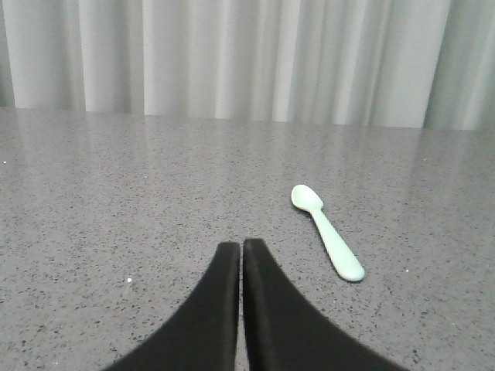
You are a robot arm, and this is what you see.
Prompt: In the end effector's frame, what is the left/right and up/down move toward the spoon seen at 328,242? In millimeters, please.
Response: Move 83 mm right and 115 mm down.

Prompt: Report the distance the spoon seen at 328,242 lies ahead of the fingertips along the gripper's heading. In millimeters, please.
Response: 190 mm in the pointing direction.

